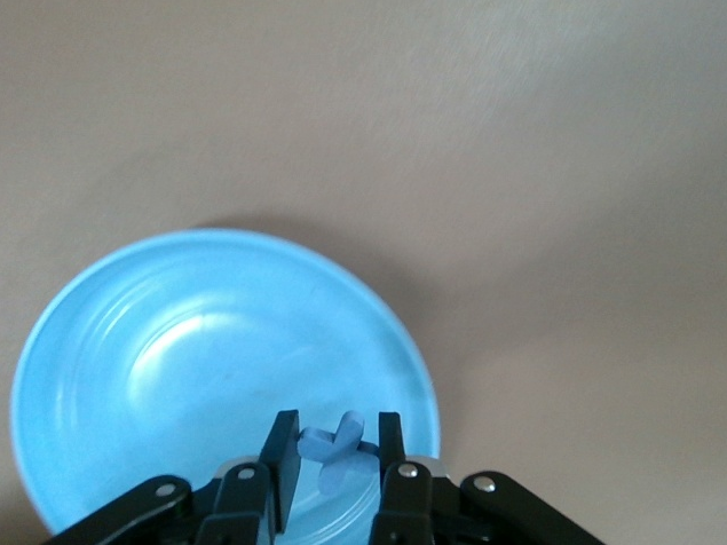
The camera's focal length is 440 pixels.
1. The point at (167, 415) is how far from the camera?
I'd say 0.224 meters.
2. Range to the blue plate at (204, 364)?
About 0.219 meters.
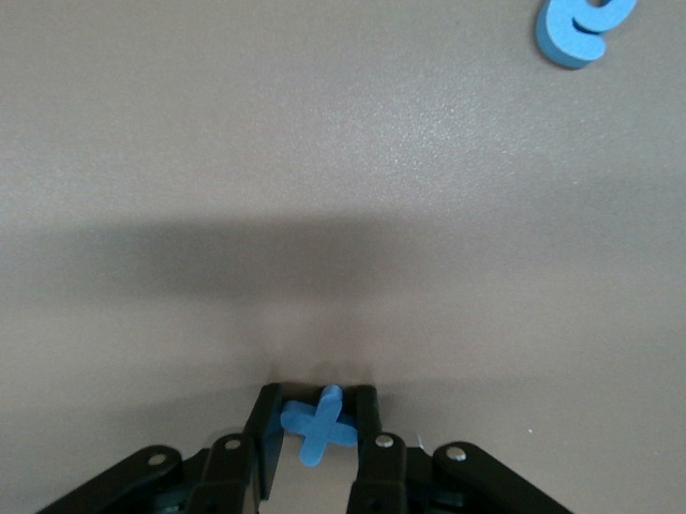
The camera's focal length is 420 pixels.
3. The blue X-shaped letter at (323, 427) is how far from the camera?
I'd say 0.145 meters.
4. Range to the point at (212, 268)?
About 0.148 meters.
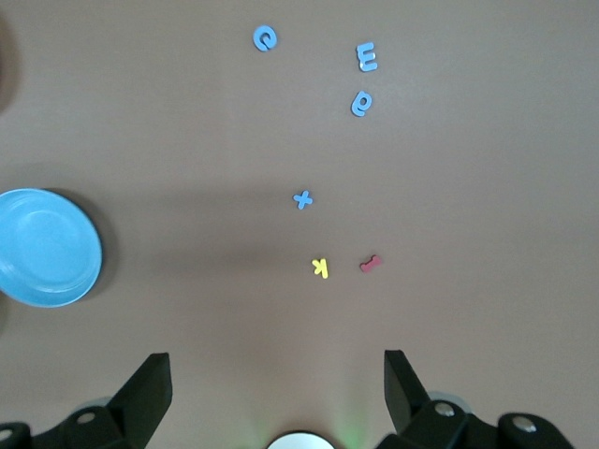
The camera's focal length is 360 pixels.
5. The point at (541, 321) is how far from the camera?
I'd say 0.617 meters.
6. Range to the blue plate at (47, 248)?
About 0.589 meters.
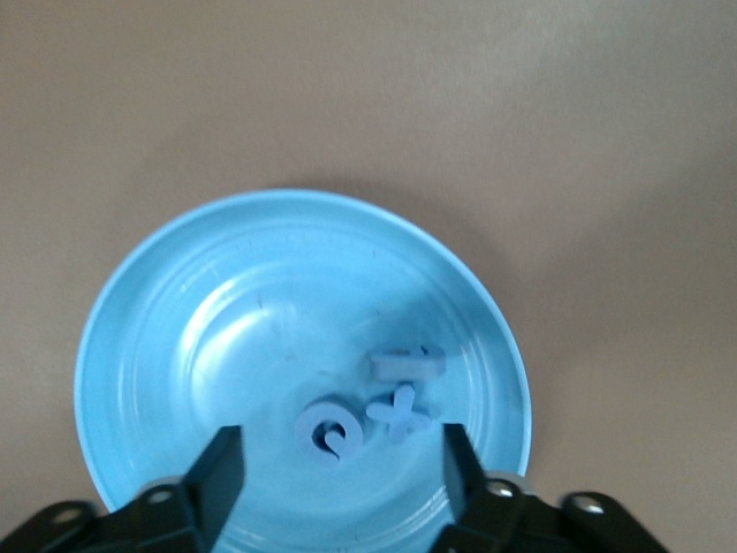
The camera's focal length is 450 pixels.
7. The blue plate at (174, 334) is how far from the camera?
I'd say 0.206 meters.
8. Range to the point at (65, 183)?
About 0.209 meters.
